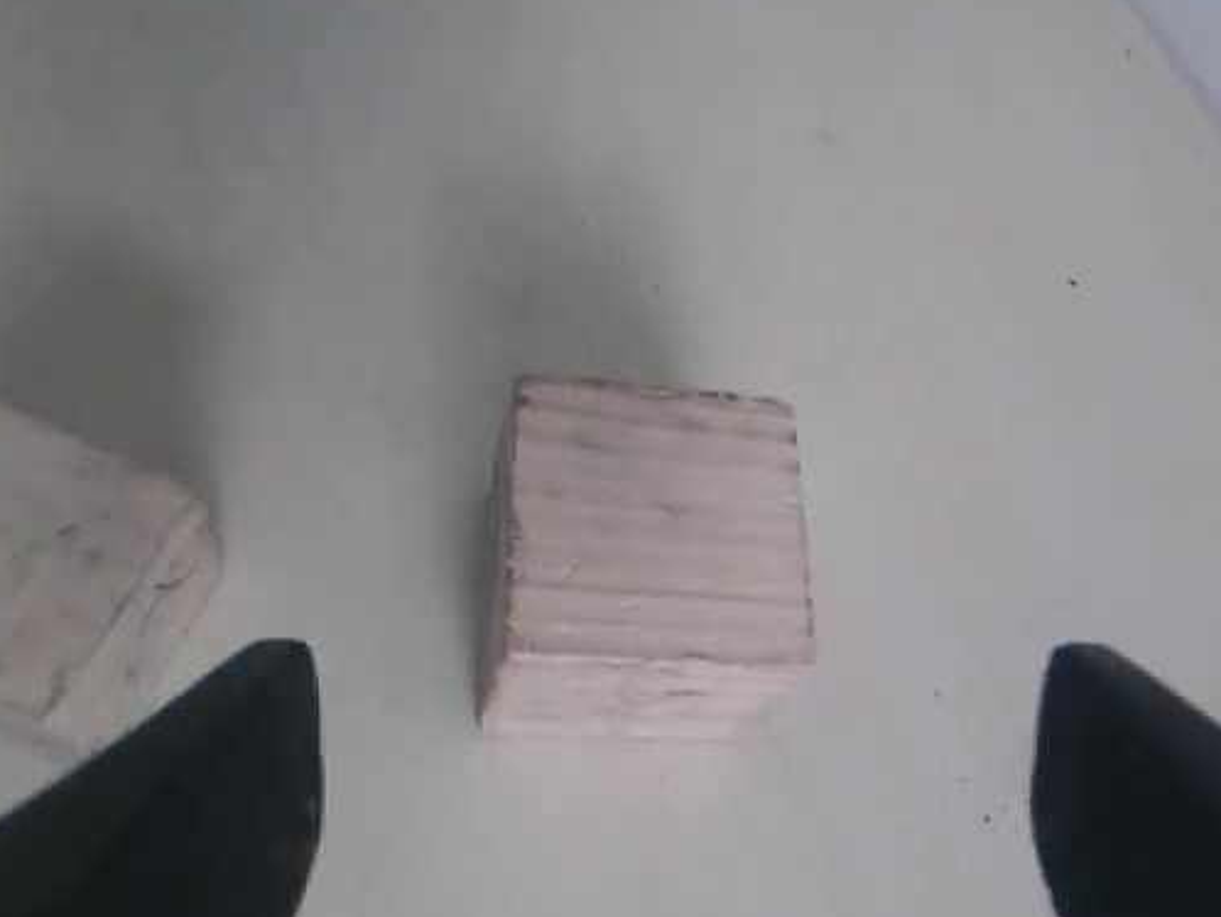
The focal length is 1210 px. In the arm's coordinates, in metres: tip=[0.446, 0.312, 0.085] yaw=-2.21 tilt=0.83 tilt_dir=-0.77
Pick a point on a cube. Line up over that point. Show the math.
Cube: pixel (648, 611)
Spot straight below the gripper: (566, 840)
Error right in the image: about 0.007 m
Error up in the image: about 0.028 m
Image right, in the arm's axes = (cos(yaw), sin(yaw)) = (cos(-2.21), sin(-2.21)) = (-0.597, -0.803)
Image up, in the arm's axes = (-sin(yaw), cos(yaw)) = (0.803, -0.597)
Move = error right * image right + error up * image up = 0.007 * (-0.597, -0.803) + 0.028 * (0.803, -0.597) = (0.018, -0.022) m
New position = tip + move = (0.446, 0.312) + (0.018, -0.022) = (0.464, 0.290) m
Distance to move = sqrt(0.018^2 + (-0.022)^2) = 0.028 m
Lined up before the move (within 0.02 m)? 0.028 >= 0.02, so no
